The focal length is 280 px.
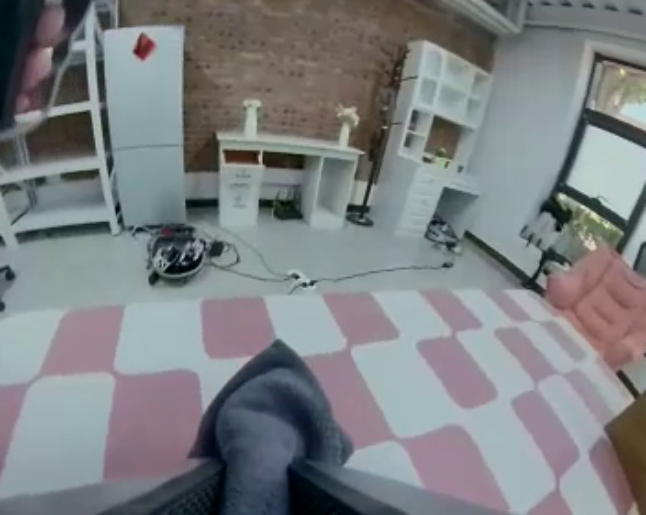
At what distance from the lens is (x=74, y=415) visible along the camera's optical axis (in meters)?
0.12

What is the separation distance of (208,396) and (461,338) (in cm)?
27.5

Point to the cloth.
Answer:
(267, 413)

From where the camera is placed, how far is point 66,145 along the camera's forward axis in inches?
70.70

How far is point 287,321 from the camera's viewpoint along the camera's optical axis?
10.01 inches

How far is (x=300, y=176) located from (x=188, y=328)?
9.197 ft

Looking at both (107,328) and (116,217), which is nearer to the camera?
(107,328)

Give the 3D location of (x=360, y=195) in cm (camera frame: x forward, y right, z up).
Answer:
(330.8, 43.8, 72.2)

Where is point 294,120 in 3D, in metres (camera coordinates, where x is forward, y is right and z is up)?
(2.677, -0.236, 1.350)

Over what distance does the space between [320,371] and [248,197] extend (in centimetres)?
227.4

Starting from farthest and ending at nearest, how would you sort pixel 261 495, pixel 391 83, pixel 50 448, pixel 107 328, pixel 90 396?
pixel 391 83
pixel 107 328
pixel 90 396
pixel 50 448
pixel 261 495

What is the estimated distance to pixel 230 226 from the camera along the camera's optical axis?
7.765 feet

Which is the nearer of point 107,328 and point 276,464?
point 276,464

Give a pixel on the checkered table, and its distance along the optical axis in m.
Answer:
(138, 358), 0.173 m

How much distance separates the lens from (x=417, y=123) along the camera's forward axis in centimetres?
292.6

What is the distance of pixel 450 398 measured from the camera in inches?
8.52

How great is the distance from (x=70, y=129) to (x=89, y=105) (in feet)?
2.25

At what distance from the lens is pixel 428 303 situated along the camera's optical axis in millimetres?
346

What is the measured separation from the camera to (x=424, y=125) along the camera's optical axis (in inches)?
115.03
